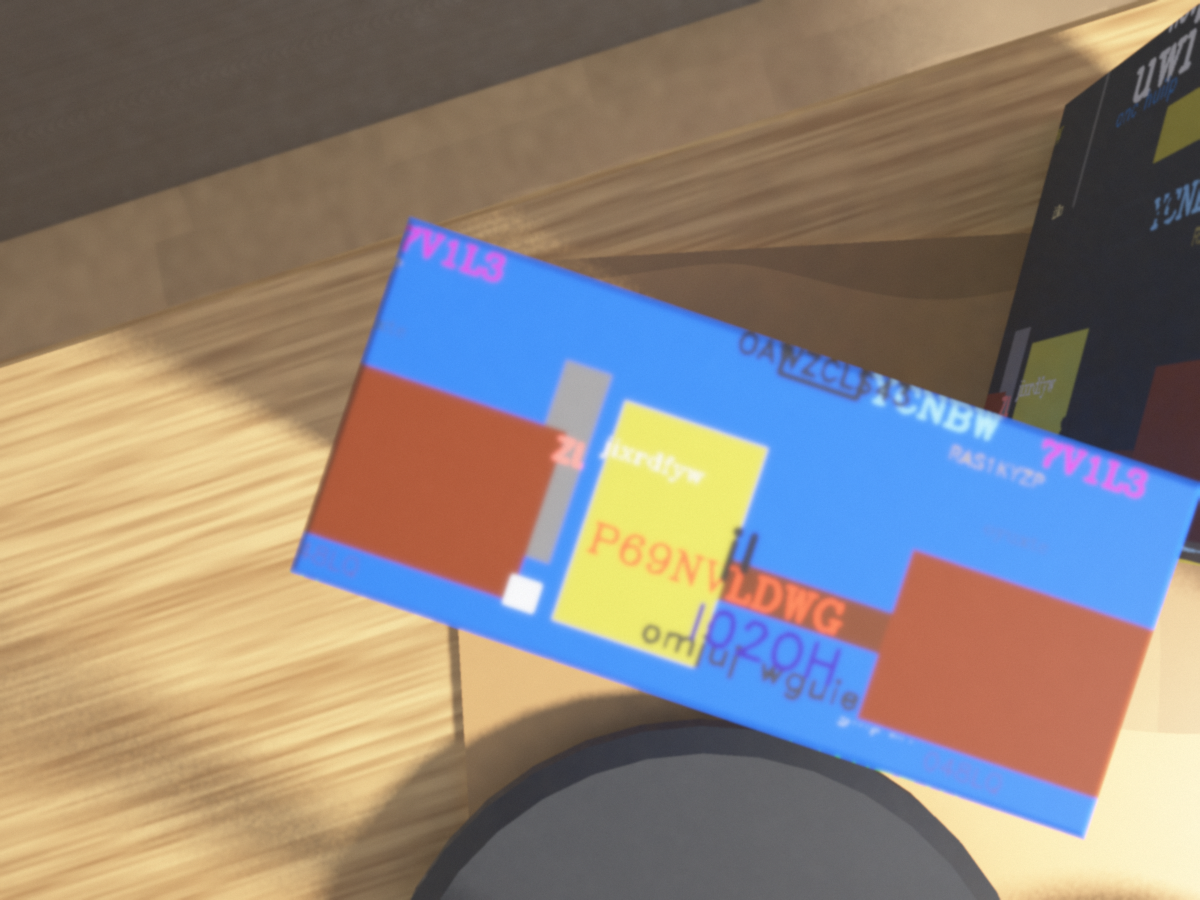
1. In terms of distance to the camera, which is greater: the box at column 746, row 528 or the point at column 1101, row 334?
Looks like the point at column 1101, row 334.
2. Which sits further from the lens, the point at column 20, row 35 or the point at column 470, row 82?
The farther one is the point at column 470, row 82.
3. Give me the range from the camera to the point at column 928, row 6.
Around 116.3 cm.
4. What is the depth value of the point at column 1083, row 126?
I'd say 28.0 cm.
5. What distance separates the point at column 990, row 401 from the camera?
Approximately 29.4 cm.
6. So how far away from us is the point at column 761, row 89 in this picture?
Somewhere near 116.3 cm.
